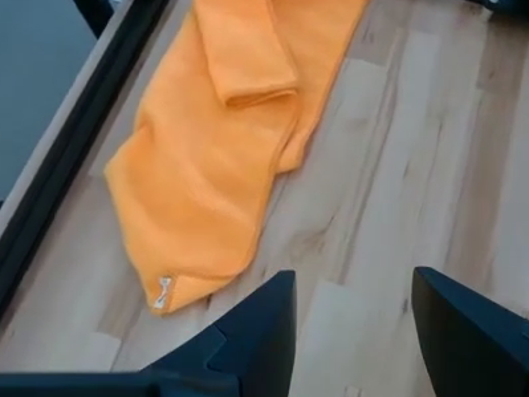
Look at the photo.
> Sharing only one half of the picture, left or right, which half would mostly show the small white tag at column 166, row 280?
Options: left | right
left
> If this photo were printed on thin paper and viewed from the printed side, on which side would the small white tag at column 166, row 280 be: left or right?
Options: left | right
left
